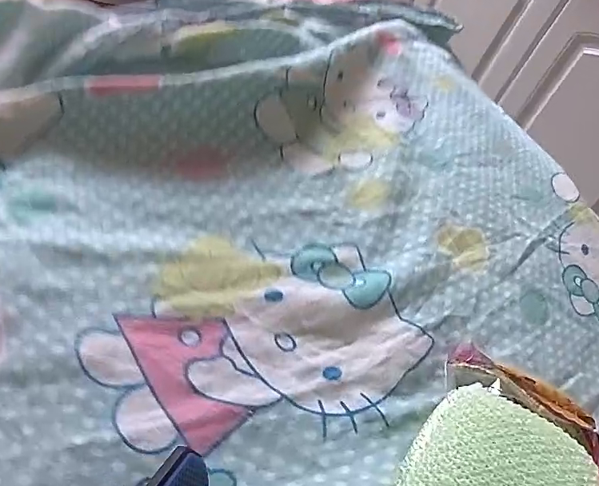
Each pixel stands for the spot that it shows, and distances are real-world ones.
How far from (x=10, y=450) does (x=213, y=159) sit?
5.89 inches

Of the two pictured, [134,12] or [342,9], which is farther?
[342,9]

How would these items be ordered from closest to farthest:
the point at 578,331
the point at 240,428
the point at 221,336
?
the point at 240,428 → the point at 221,336 → the point at 578,331

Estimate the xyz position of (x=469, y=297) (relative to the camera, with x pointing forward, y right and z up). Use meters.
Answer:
(0.213, 0.077, -0.024)

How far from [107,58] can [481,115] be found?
25.2cm

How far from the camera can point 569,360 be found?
204mm

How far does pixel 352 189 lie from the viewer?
23.8 centimetres

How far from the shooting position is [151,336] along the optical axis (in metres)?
0.155

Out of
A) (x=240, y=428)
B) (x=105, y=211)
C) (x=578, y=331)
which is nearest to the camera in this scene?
(x=240, y=428)

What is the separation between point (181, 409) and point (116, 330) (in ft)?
0.113

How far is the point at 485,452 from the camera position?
0.403 ft

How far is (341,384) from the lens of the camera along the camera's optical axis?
0.542ft

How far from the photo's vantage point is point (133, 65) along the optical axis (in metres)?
0.245

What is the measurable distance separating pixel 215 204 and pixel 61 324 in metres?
0.084

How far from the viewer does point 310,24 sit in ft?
1.136

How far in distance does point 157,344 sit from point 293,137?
13.3 centimetres

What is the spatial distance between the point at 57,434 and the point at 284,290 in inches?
3.85

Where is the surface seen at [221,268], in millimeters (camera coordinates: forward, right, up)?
(185, -29, -9)

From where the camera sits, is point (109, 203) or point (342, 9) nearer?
point (109, 203)

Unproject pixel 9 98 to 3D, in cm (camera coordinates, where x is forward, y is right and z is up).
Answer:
(19.1, -13.4, 6.9)

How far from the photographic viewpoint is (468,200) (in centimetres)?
26.2

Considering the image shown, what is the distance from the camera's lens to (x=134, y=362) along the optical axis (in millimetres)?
147

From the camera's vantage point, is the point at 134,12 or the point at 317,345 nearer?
the point at 317,345
